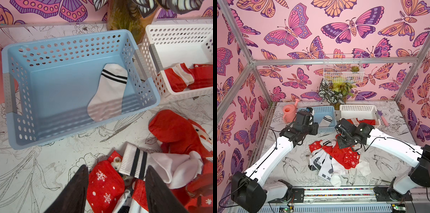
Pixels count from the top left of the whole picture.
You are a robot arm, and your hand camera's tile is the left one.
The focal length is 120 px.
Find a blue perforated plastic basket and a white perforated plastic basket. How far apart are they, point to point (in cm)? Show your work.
Blue perforated plastic basket: pixel (63, 40), depth ≈ 28.5 cm
White perforated plastic basket: pixel (192, 28), depth ≈ 38.9 cm
Offset across the image ≈ 38.4 cm
Depth offset = 38.9 − 28.5 = 10.4 cm
Total distance = √(offset across the image² + depth offset²) = √(38.4² + 10.4²) = 39.8 cm
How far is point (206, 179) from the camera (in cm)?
18.4
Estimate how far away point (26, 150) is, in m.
0.267
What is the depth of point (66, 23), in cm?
42.5
